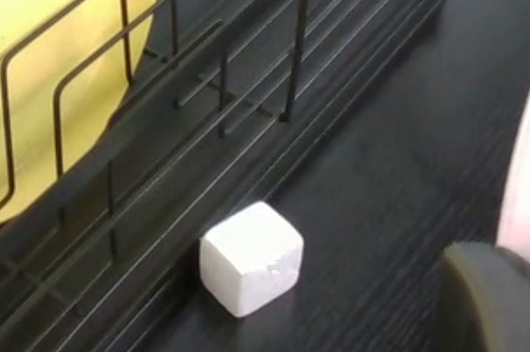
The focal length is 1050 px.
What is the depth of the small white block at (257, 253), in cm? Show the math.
Real span ≈ 4.9 cm
Opposite edges: (207, 287), (295, 228)
Span in the image = sqrt((295 - 207)^2 + (287 - 228)^2) = 106 px
Distance from the camera = focal length * real span / span in the image = 1050 * 4.9 / 106 = 48.5 cm
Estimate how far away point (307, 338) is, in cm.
47.2
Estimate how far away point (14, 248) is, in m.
0.366
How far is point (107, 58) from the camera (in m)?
0.512
